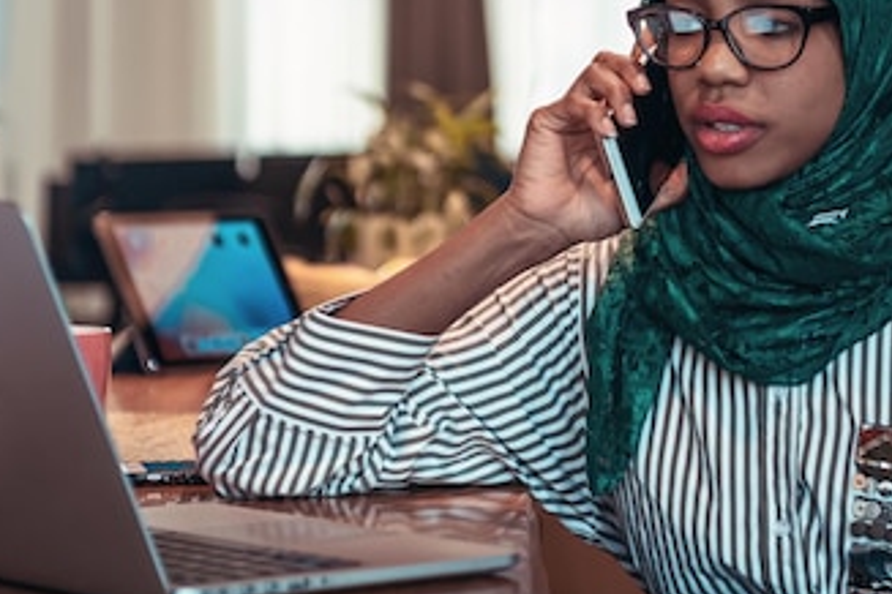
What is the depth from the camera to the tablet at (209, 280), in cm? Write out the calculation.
Edges: (115, 289), (293, 289)
Physical size parallel to the image plane ≈ 22.6 cm
Apparent size = 293 − 115 = 178 px
Focal length ≈ 2450 px
Depth = focal length × physical size / apparent size = 2450 × 22.6 / 178 = 311.1 cm
